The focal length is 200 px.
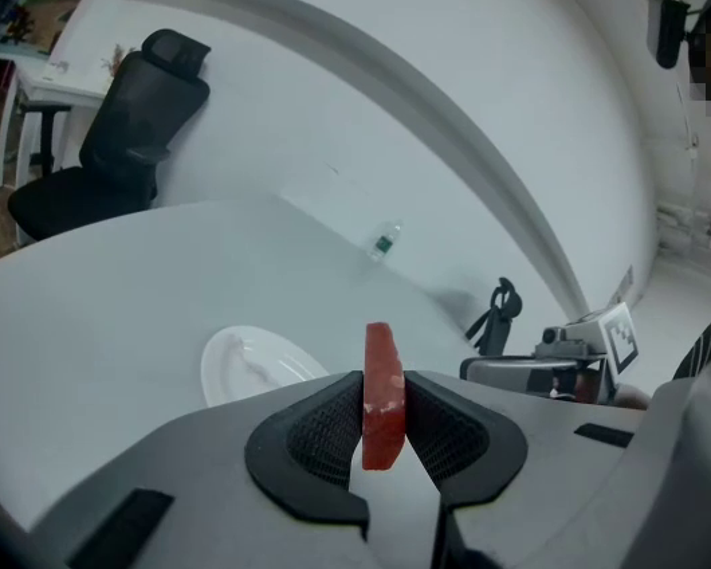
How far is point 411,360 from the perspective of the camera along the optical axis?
0.366 metres

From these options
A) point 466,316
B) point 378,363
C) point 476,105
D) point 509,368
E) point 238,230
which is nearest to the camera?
point 378,363

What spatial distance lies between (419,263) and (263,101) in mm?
994

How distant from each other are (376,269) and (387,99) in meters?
0.698

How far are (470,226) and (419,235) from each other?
27.0 centimetres

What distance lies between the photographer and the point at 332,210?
2.708 ft

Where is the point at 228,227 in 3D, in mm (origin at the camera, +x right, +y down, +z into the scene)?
(-248, -108, 357)

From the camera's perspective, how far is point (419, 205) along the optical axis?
2.706 ft

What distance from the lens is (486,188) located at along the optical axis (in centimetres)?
78.7

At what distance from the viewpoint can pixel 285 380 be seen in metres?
0.189

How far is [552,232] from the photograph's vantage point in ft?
2.456

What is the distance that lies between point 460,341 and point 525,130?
92.3cm

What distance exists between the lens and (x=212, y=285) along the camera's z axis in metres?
0.230

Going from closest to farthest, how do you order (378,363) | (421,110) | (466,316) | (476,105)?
(378,363) < (476,105) < (421,110) < (466,316)

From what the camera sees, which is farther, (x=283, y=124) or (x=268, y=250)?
(x=283, y=124)

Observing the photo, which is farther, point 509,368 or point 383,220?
point 383,220

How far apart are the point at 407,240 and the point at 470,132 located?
542 millimetres

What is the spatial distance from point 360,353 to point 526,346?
1.737 m

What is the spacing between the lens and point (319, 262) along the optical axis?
494 mm

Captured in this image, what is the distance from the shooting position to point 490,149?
617 mm

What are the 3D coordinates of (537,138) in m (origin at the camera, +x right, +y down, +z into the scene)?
(0.779, -0.635, 0.555)

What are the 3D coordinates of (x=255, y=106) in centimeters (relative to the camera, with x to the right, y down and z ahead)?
(-42.3, -70.9, 61.8)
